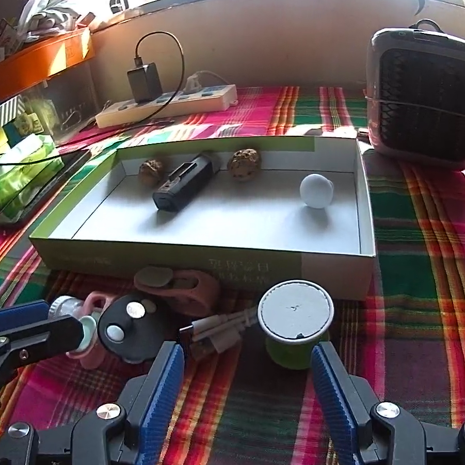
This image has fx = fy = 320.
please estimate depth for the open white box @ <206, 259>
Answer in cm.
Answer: I'd say 17.2 cm.
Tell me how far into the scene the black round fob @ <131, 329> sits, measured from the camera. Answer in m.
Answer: That's 0.159 m.
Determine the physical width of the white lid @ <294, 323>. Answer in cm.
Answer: 3.4 cm, roughly.
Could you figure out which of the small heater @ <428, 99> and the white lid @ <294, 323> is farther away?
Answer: I think the small heater.
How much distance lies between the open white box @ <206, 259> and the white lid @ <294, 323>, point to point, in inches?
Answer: My estimate is 2.5 in.
